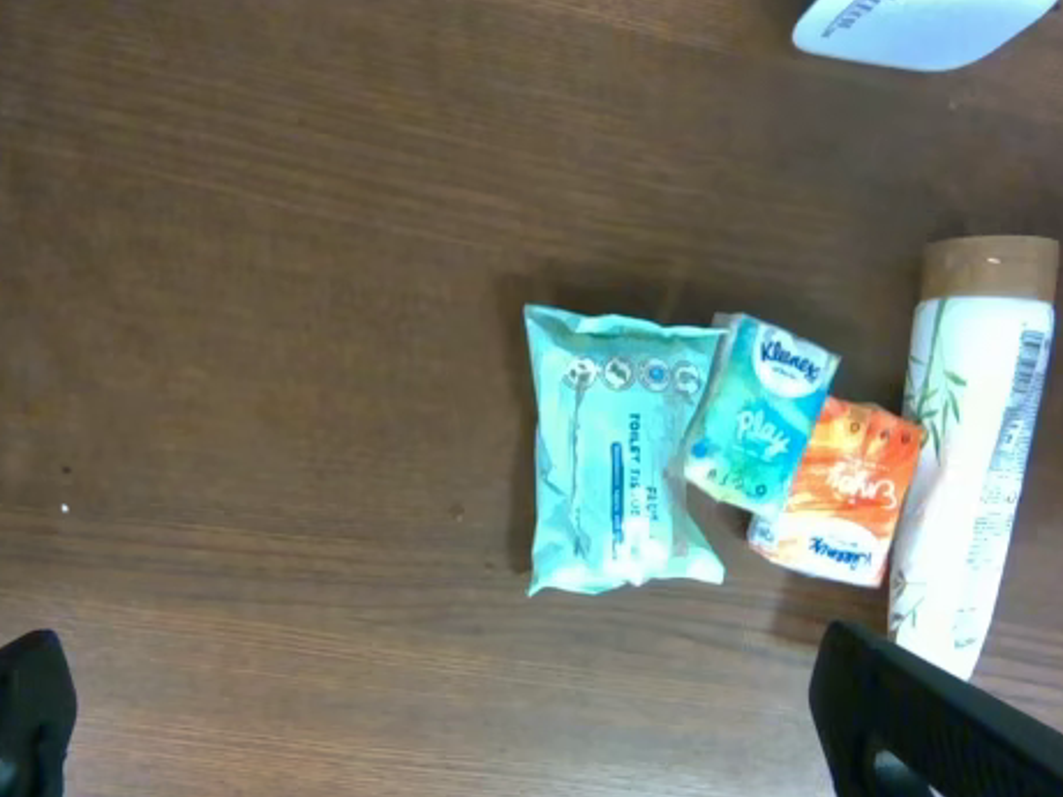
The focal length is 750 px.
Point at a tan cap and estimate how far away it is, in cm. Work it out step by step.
Pixel: (1004, 264)
Opposite edges: (989, 293), (990, 235)
Size in pixels = sqrt((990 - 989)**2 + (293 - 235)**2) = 58 px
True size ~ 2.5 cm
Distance from the camera = focal length * true size / size in pixels = 750 * 2.5 / 58 = 32.3 cm
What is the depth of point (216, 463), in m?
0.319
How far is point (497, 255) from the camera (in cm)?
32.9
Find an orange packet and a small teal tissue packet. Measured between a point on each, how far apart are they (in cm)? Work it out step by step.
Orange packet: pixel (828, 539), depth ~ 32.5 cm
Small teal tissue packet: pixel (622, 366), depth ~ 30.5 cm
Difference across the image ~ 12.0 cm
Depth difference = 32.5 - 30.5 = 2.0 cm
Total distance = sqrt(difference across the image**2 + depth difference**2) = sqrt(12.0**2 + 2.0**2) = 12.2 cm
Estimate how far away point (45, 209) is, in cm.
30.8
